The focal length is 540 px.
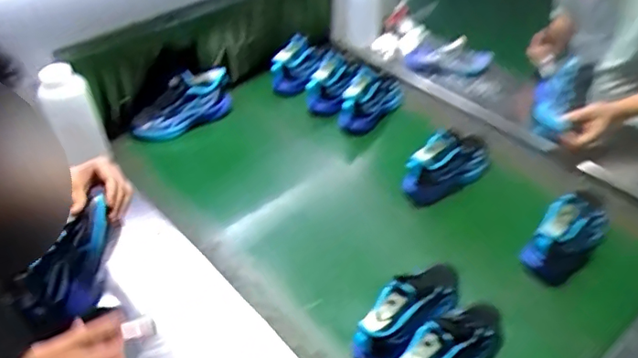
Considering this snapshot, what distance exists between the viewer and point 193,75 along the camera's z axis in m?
1.547

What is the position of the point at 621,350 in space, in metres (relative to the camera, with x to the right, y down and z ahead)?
(0.498, 0.282, 0.895)

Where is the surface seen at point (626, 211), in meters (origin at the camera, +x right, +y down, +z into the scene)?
(0.676, 0.071, 1.193)

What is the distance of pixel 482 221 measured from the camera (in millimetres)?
1293

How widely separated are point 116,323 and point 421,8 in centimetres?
137.3

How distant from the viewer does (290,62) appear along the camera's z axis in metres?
1.602

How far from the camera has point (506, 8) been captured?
172.0 centimetres

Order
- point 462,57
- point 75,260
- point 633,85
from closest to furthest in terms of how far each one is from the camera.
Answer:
point 75,260
point 633,85
point 462,57

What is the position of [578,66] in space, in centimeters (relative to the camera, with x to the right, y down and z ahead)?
(61.4, -26.7, 128.6)

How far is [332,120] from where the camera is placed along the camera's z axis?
1490 mm

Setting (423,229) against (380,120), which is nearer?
(423,229)

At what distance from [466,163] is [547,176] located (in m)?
0.201

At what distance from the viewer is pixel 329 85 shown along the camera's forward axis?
1.445m

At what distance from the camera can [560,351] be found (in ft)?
3.101

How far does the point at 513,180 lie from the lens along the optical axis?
4.141ft

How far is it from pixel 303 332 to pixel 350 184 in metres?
0.511

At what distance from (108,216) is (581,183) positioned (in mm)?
1019

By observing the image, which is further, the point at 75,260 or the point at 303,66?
the point at 303,66

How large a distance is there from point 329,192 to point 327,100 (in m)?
0.255

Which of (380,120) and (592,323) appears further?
(380,120)

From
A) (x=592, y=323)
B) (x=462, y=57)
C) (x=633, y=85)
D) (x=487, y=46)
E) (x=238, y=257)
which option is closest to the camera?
(x=592, y=323)

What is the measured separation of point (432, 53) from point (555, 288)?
32.26 inches

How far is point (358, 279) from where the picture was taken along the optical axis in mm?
1267
